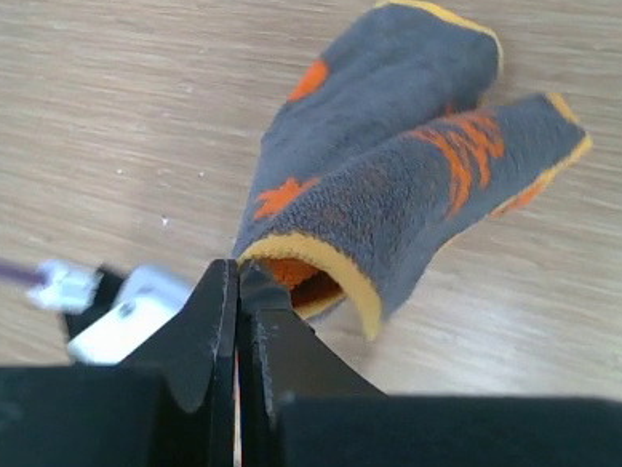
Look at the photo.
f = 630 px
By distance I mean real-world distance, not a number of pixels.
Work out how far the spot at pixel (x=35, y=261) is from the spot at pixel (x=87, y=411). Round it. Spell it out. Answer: twenty-three inches
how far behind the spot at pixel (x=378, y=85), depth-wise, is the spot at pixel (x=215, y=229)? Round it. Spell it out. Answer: four inches
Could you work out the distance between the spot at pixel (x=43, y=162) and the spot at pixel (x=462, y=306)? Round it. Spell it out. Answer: fifteen inches
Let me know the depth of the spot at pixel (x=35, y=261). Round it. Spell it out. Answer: twenty-two inches
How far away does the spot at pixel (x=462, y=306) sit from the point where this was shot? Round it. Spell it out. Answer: eighteen inches
